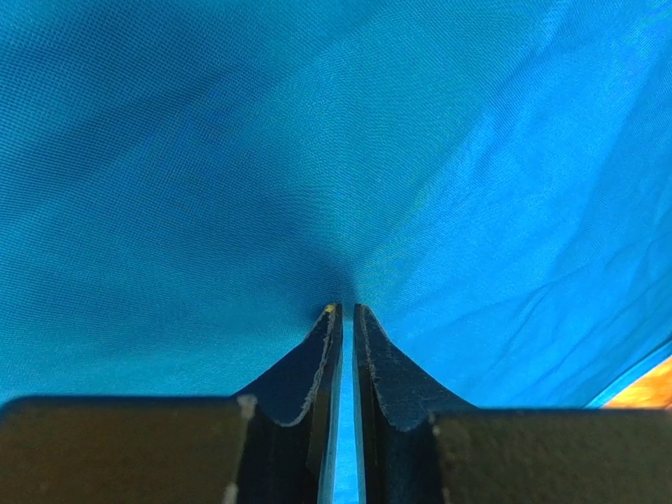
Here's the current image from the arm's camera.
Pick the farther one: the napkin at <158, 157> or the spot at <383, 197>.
spot at <383, 197>
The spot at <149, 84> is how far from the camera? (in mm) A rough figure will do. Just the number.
90
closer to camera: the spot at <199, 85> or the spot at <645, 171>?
spot at <199, 85>
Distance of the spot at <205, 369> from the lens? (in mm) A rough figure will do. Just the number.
141
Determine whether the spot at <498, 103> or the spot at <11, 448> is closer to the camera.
spot at <11, 448>
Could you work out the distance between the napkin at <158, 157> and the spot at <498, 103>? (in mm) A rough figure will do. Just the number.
92
